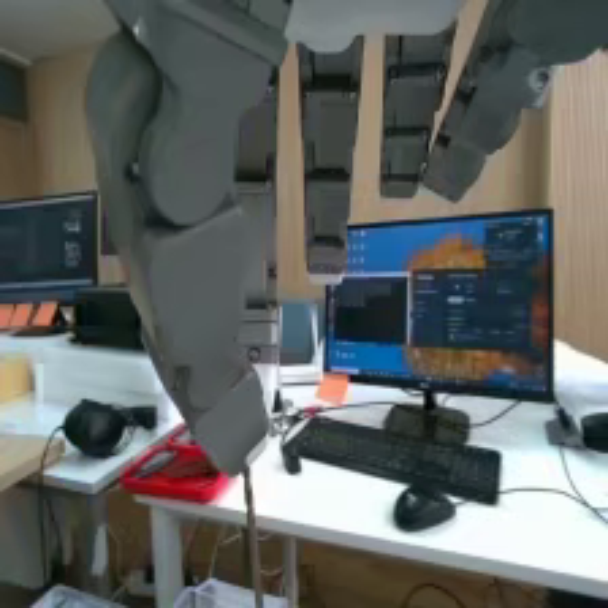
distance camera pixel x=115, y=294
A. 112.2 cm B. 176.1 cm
A
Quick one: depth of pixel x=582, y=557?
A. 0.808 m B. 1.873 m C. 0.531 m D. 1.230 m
C
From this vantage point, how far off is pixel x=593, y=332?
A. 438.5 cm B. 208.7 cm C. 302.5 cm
B
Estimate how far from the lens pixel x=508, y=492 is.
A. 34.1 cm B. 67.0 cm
B
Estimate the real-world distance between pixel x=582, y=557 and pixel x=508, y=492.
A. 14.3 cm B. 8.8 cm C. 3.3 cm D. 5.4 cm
A
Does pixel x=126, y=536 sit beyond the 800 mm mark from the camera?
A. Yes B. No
A
